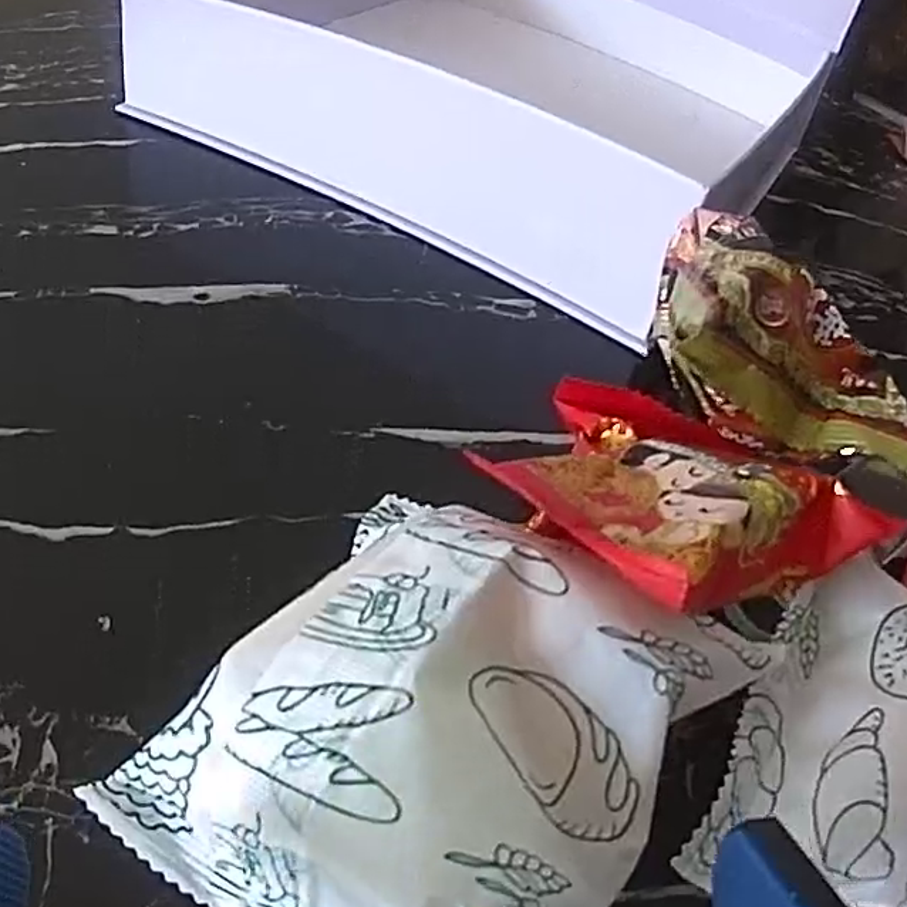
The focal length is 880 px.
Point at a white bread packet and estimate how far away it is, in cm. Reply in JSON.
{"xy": [412, 781], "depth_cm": 11.3}
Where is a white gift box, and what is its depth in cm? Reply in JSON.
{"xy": [530, 68], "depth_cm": 35.4}
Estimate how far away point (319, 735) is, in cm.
12.0
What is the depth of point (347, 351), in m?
0.231
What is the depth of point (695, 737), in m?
0.176
